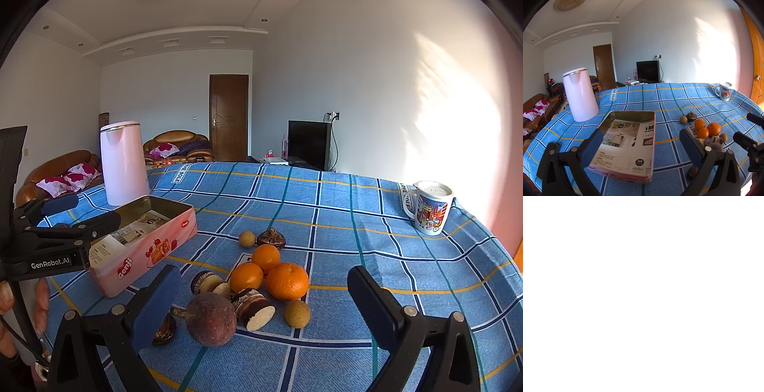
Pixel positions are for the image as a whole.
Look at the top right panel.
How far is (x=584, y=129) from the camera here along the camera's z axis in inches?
11.03

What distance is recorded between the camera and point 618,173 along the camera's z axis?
0.375ft

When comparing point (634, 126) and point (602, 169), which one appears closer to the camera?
point (602, 169)

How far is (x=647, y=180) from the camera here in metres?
0.112

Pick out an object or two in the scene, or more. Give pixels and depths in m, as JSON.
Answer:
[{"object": "pink rectangular metal tin", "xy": [628, 136], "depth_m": 0.253}]

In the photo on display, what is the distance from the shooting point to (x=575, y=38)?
2.518 m

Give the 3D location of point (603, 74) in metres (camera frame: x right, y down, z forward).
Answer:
(-1.763, -1.357, 4.002)

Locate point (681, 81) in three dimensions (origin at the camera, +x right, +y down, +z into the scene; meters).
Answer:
(0.694, -0.361, 1.432)

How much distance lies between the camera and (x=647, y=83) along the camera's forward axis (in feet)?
6.417

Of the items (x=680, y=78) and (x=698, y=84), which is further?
(x=680, y=78)

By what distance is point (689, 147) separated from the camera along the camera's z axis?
77 millimetres

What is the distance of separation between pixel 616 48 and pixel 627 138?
410.7 centimetres

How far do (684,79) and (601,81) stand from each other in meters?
3.779

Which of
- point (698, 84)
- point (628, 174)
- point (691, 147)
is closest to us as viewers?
point (691, 147)

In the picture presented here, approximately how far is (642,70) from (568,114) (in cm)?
191.0

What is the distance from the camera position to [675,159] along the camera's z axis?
164 mm

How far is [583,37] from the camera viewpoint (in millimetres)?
2724

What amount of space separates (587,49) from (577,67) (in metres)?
0.941
